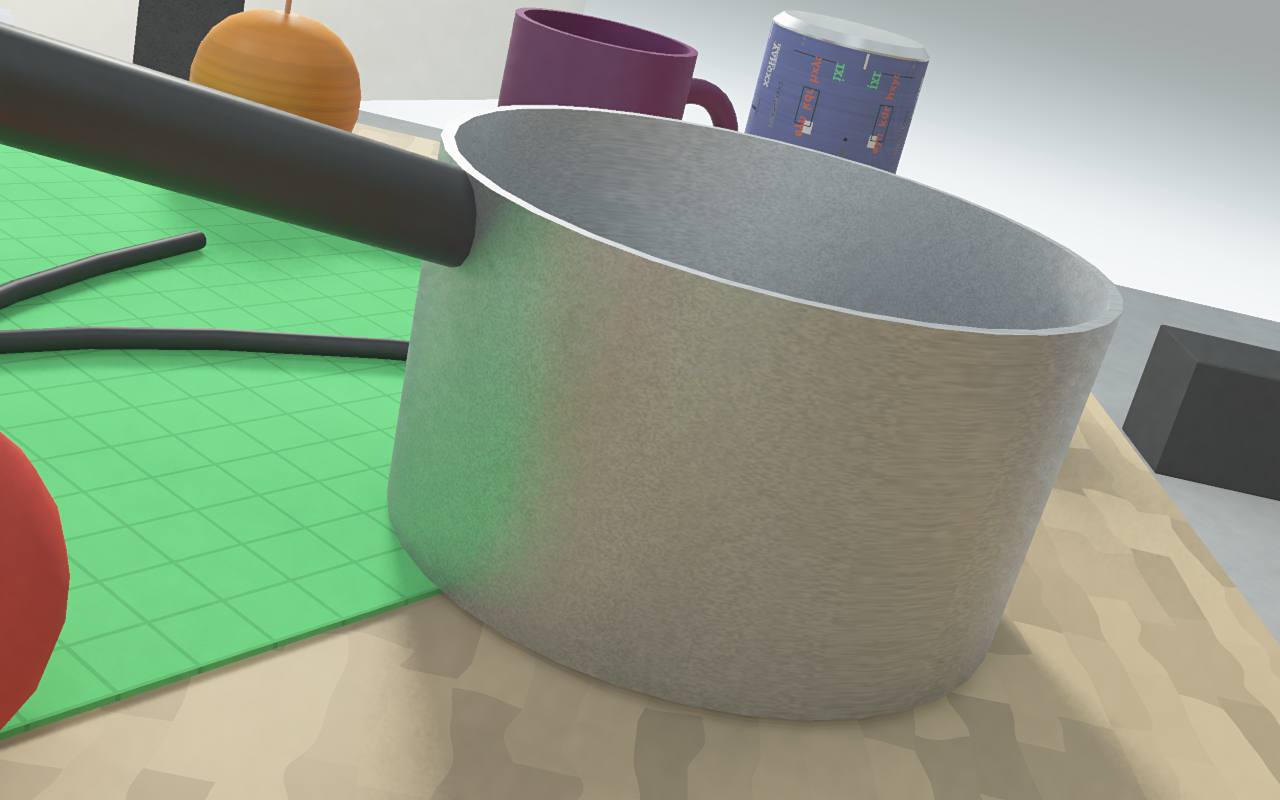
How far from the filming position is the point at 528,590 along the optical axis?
328 mm

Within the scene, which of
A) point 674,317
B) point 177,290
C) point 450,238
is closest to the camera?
point 674,317

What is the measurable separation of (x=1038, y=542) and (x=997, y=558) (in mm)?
126

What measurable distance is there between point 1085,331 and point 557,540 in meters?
0.122

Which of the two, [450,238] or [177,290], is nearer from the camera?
[450,238]

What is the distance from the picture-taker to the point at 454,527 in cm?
34.0

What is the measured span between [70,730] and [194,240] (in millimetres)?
278

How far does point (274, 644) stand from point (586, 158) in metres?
0.180

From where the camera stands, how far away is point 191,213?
56.4cm

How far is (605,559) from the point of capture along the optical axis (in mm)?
317

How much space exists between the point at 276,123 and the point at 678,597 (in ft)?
0.420

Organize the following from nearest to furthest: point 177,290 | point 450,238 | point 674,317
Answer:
point 674,317 < point 450,238 < point 177,290

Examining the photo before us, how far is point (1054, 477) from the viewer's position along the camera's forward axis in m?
0.354

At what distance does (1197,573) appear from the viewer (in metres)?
0.465

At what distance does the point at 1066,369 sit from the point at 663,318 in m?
0.091

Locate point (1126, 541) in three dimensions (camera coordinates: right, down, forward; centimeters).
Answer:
(15.6, 4.5, 47.7)

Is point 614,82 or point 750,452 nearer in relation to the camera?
point 750,452

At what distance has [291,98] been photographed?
60.8cm

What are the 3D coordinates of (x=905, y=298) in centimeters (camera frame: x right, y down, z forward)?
(7.9, -3.0, 44.2)

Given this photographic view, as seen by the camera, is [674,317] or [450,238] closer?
[674,317]

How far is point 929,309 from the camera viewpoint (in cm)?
43.7

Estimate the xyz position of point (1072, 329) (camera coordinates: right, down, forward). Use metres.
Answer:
(0.092, -0.015, 0.318)

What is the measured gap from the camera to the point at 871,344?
0.293 metres
